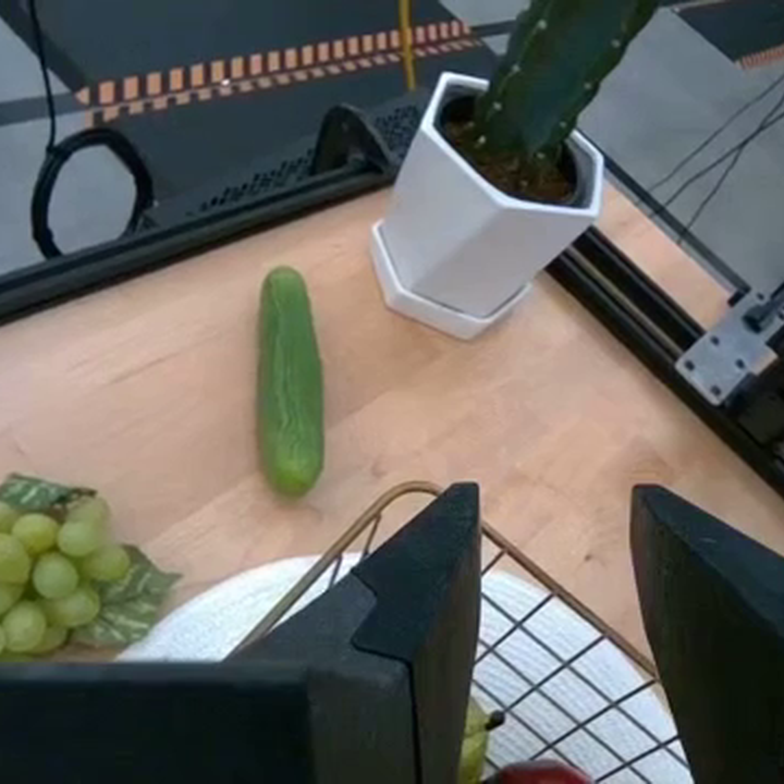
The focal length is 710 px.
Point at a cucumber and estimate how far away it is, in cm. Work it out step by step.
Location: (290, 360)
Edges: (258, 382), (321, 382)
Span in pixels = 321 - 258 = 63 px
Physical span ≈ 3.8 cm
Distance = focal length · physical span / span in pixels = 710 · 3.8 / 63 = 42.8 cm
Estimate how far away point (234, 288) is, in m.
0.483
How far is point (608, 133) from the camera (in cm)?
257.2
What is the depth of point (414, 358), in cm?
51.4
